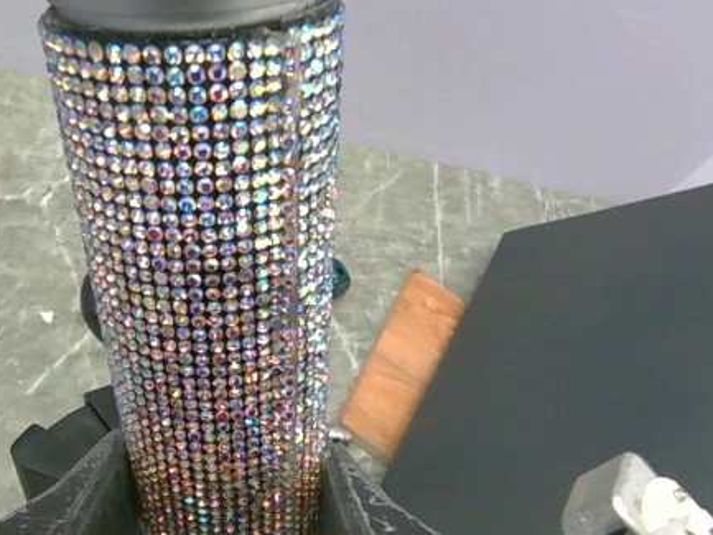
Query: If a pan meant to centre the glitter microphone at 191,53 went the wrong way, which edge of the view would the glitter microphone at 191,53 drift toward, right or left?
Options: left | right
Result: left
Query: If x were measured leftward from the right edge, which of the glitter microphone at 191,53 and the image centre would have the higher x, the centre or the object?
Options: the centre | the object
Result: the object
